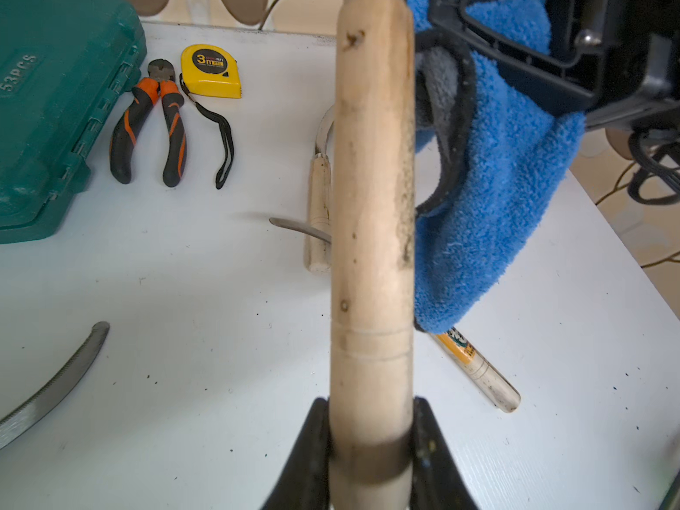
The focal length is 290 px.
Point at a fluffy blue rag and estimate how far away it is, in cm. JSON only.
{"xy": [523, 145], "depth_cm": 11.3}
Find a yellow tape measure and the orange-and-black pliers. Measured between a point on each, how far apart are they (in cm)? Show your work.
Yellow tape measure: pixel (208, 66), depth ≈ 32.0 cm
Orange-and-black pliers: pixel (153, 87), depth ≈ 29.5 cm
Gap across the image ≈ 5.5 cm
Depth gap = 32.0 − 29.5 = 2.5 cm
Distance = √(gap across the image² + depth gap²) = √(5.5² + 2.5²) = 6.0 cm
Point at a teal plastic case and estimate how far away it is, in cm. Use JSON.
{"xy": [49, 47], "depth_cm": 23.3}
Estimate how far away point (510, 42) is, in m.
0.105
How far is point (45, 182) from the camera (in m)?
0.207
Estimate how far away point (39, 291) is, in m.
0.212
